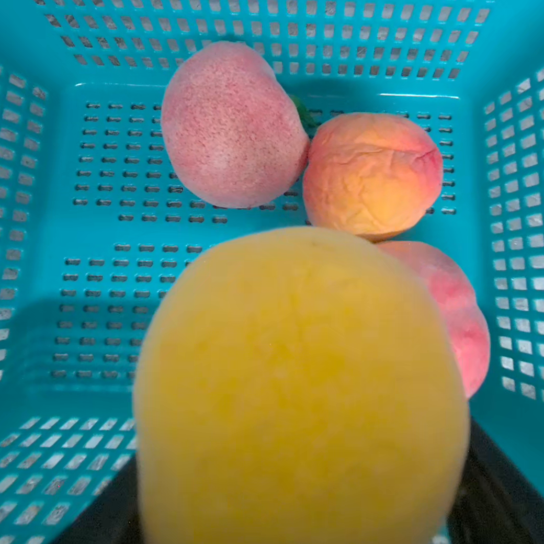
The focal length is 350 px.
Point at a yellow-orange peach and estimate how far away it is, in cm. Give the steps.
Position in the image: (375, 170)
Edge pixels: (309, 163), (440, 189)
Size in pixels = sqrt((440 - 309)**2 + (189 - 163)**2) = 134 px
Real size ~ 6.7 cm
Distance = focal length * real size / size in pixels = 350 * 6.7 / 134 = 17.5 cm
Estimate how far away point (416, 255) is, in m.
0.173
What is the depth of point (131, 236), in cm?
22.4
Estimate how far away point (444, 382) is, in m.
0.069
